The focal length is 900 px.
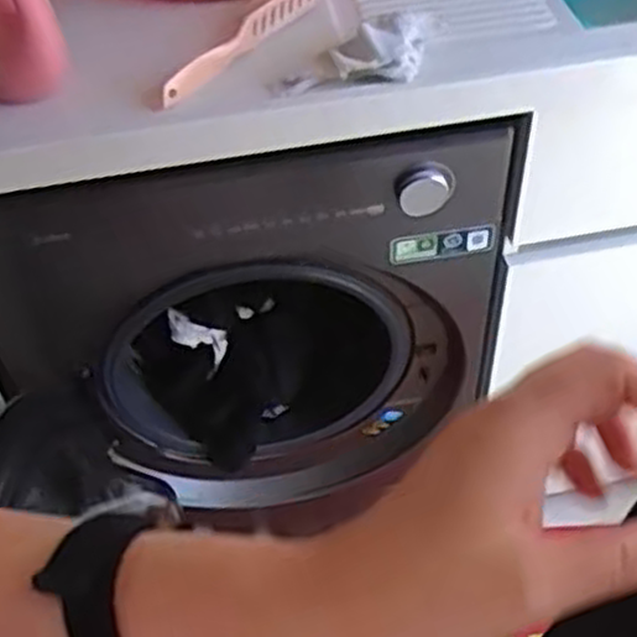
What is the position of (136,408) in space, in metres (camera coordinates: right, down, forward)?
(-0.256, 0.128, 1.266)

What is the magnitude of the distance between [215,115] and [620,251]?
1.828 ft

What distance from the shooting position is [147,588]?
0.999 ft

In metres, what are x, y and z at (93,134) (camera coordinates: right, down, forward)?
(-0.199, -0.163, 0.800)

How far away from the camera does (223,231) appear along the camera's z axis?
924 millimetres

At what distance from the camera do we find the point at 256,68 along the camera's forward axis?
0.862 m

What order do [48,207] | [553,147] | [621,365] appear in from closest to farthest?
[621,365], [48,207], [553,147]

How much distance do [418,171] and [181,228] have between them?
0.244 meters

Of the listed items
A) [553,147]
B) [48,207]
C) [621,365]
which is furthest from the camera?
[553,147]

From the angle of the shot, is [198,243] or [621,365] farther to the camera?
[198,243]

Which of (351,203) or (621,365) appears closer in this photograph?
(621,365)

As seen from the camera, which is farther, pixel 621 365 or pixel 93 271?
pixel 93 271

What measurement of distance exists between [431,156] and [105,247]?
33.5 cm

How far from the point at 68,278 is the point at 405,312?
43.6cm

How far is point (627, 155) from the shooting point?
991mm

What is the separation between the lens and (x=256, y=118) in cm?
82.5

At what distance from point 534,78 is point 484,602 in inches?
26.83

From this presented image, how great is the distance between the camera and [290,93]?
0.835 meters

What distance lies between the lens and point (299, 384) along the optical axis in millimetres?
1299

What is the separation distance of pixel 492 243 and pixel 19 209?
511 millimetres

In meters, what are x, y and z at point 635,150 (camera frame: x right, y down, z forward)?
(0.346, -0.183, 0.989)

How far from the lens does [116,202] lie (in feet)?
2.818

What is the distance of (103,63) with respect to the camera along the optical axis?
33.83 inches
